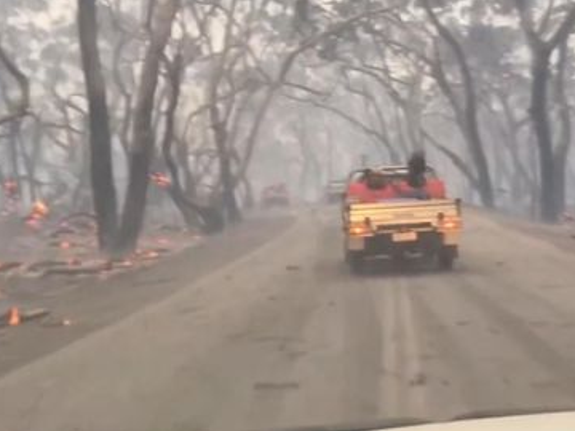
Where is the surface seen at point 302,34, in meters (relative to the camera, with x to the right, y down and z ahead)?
(0.17, -1.97, 13.59)

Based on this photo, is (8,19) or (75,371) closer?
(75,371)

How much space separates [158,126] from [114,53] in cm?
159

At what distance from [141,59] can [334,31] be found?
2.08 metres

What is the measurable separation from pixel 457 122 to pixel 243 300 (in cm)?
739

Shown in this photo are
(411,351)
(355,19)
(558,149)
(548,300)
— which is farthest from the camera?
(558,149)

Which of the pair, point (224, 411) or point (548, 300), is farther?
point (548, 300)

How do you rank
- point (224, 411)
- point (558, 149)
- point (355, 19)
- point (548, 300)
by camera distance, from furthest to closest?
point (558, 149)
point (355, 19)
point (548, 300)
point (224, 411)

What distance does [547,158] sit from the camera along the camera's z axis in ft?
57.9

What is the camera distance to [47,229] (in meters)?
11.7

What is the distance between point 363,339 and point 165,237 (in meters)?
6.22

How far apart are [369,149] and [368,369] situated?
261 inches

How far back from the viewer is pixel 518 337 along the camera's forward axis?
26.5ft

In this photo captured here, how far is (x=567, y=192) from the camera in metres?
18.5

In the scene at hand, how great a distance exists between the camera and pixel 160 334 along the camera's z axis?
8295 mm

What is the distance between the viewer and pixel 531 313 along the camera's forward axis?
890 centimetres

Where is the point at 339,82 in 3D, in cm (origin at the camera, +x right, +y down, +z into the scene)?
(60, -154, 1434)

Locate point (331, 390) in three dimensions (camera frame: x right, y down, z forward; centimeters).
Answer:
(24, 95, 676)

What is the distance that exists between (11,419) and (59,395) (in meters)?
0.47

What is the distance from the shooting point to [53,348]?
27.0 ft

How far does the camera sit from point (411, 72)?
14852 millimetres

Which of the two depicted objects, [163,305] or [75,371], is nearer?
[75,371]

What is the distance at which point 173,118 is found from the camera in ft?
49.5
